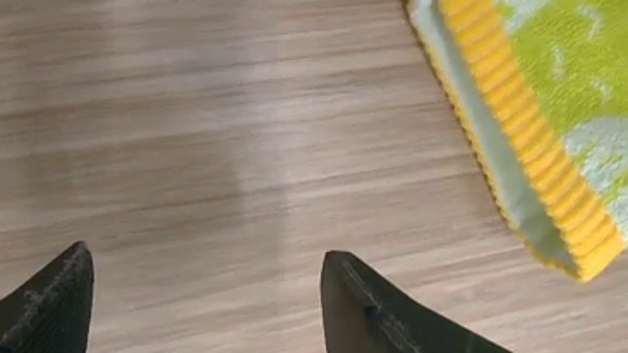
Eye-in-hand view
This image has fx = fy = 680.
Is the towel at (548, 11) on the gripper's right or left side?
[A] left
[B] right

[B]

How far forward of the tool tip is the towel at (548, 11), along the tool axis?
[A] 19 centimetres
[B] 6 centimetres
[C] 33 centimetres
[D] 11 centimetres

[B]

